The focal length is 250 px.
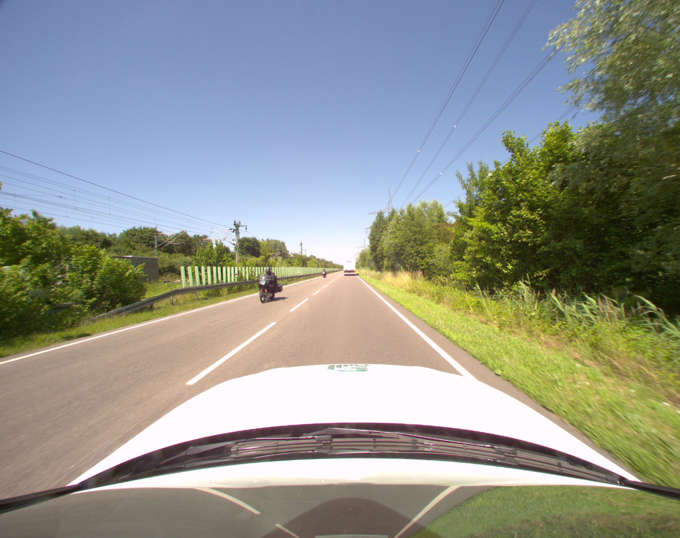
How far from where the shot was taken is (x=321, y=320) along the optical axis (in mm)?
7622

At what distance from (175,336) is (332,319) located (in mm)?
4072

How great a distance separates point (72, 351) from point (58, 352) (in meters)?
0.28

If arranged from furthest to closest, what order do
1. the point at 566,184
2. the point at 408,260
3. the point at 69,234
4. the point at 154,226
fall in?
1. the point at 154,226
2. the point at 408,260
3. the point at 69,234
4. the point at 566,184

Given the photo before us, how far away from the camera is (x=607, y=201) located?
26.4 ft

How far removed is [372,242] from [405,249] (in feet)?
62.4

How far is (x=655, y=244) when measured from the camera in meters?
5.76

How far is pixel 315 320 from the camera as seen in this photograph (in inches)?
297

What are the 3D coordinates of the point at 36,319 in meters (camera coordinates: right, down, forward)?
(-8.52, 1.42, 7.04)

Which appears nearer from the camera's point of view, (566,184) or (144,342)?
(144,342)

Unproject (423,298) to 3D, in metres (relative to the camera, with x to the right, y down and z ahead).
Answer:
(4.06, 1.60, 13.17)

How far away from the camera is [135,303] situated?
459 inches

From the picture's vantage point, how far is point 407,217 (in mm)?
27188

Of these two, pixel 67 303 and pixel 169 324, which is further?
pixel 67 303

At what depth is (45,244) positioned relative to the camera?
9.66m

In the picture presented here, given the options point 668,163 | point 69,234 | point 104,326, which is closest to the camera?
point 668,163

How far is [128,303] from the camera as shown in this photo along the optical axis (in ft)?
36.9

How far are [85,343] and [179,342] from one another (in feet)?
6.87

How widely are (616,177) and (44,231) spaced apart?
19308mm

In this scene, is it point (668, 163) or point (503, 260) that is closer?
point (668, 163)

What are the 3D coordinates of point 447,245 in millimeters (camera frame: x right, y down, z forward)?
(8384, -1757, 20737)

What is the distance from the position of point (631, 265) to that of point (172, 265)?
57.6m

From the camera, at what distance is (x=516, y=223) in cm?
909
